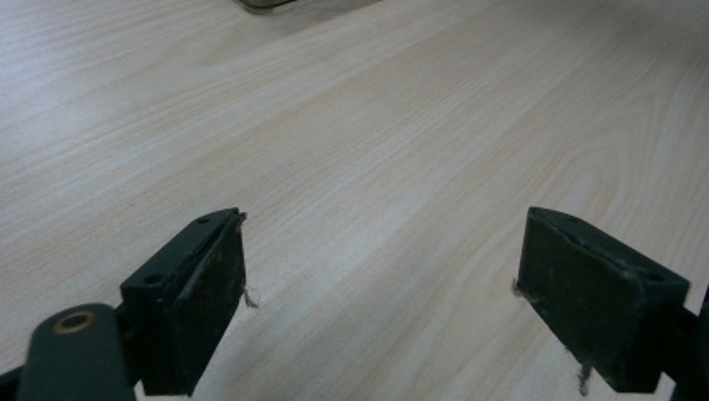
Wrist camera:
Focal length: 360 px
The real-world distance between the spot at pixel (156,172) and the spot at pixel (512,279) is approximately six inches.
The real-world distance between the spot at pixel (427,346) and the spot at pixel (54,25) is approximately nine inches.
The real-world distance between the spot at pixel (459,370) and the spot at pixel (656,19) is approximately fifteen inches.
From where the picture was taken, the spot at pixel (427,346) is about five inches away.
